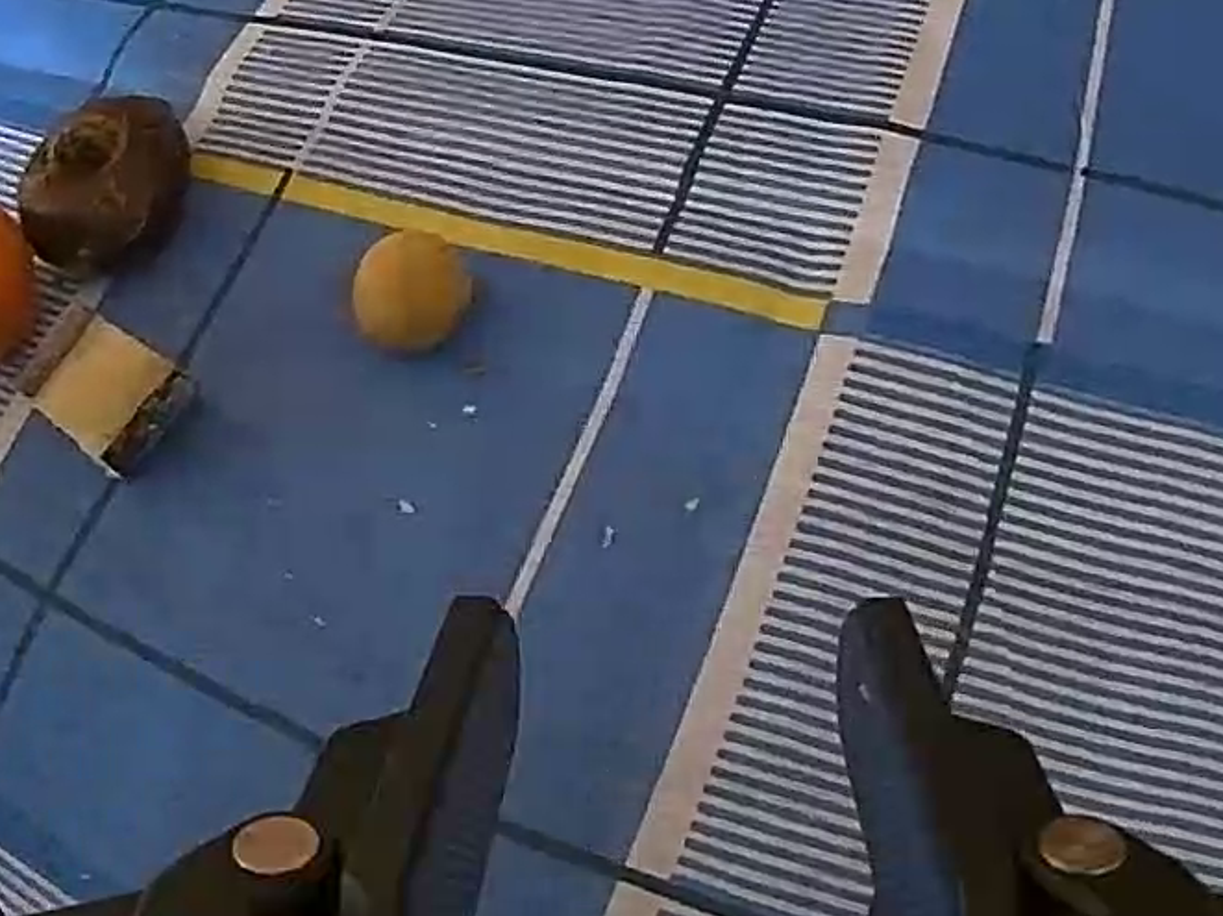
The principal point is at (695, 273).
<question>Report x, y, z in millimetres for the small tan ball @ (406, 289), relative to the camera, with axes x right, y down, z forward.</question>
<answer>-53, -7, 218</answer>
